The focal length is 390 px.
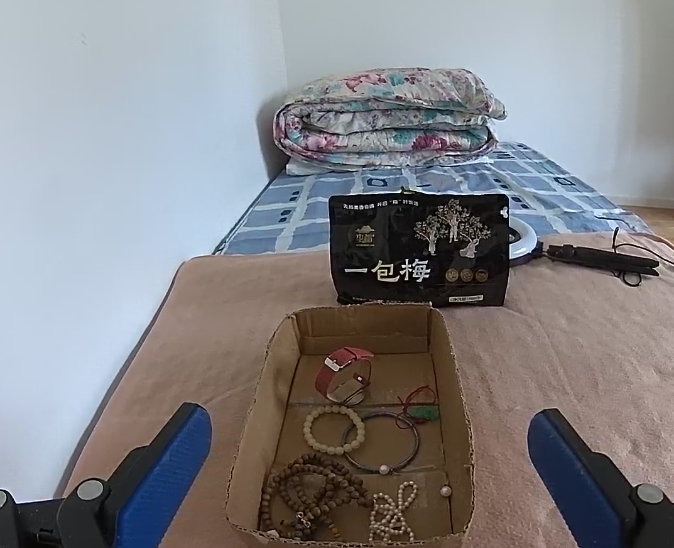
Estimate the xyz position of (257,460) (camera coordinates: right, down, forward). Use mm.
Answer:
(-69, 153, 291)

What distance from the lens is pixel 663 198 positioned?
1.592 metres

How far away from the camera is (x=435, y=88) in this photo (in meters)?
1.069

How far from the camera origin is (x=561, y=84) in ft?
4.664

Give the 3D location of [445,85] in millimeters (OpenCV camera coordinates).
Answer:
(322, -587, 1065)

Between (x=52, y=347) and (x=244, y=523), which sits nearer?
(x=244, y=523)

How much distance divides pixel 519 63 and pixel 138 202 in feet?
5.375

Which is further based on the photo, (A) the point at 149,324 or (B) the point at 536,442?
(A) the point at 149,324

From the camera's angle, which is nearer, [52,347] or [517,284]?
[52,347]

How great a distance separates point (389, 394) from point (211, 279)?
0.385 meters

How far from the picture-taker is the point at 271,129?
1.304 meters

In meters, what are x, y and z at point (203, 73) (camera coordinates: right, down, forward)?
(-0.304, -0.452, 0.753)

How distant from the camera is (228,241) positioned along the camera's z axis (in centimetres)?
83.8

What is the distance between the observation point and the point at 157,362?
467 mm

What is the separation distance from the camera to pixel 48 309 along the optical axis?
0.346m

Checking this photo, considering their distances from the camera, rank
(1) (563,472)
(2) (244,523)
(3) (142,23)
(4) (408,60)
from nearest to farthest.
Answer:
1. (1) (563,472)
2. (2) (244,523)
3. (3) (142,23)
4. (4) (408,60)

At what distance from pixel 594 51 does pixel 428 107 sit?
1.086 m

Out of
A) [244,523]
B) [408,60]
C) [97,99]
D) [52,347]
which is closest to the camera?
[244,523]

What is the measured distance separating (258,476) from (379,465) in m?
0.103

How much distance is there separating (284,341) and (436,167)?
3.161 ft

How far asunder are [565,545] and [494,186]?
36.78 inches

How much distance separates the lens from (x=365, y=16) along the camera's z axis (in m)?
1.385

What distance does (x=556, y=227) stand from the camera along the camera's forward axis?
0.722 m
